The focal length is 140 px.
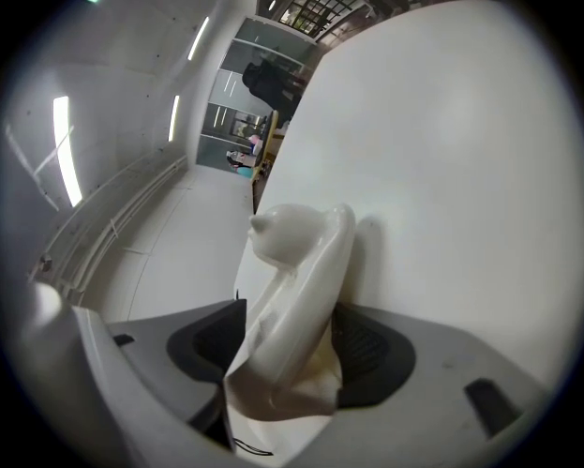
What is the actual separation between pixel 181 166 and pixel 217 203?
2.13m

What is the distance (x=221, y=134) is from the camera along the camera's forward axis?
3.88 m

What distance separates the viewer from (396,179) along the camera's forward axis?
83 millimetres

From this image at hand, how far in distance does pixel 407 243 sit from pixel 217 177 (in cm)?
580.3

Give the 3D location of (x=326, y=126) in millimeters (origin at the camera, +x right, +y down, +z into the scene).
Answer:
(48, -148, 164)

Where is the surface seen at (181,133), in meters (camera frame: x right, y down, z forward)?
(-3.694, -3.367, 3.380)

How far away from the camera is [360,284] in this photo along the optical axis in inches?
3.81

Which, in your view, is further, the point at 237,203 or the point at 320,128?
the point at 237,203

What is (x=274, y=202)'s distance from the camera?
11.81 inches

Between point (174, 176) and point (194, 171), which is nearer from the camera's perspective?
point (174, 176)

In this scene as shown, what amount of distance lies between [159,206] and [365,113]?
166.00 inches

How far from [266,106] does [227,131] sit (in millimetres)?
1540

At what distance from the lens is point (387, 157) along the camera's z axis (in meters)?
0.09

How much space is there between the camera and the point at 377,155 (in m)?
0.10

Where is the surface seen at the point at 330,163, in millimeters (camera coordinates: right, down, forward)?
(45, -82, 151)

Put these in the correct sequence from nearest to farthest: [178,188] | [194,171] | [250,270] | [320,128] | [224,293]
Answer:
[320,128] → [250,270] → [224,293] → [178,188] → [194,171]

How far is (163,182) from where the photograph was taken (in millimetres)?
2886

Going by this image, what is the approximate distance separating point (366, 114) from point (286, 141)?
23.3cm

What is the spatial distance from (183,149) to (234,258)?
176.05 inches

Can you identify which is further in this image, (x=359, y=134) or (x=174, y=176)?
(x=174, y=176)

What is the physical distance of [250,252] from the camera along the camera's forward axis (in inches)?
17.64

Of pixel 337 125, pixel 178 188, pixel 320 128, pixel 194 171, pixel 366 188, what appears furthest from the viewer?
pixel 194 171

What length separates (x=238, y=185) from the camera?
193.34 inches
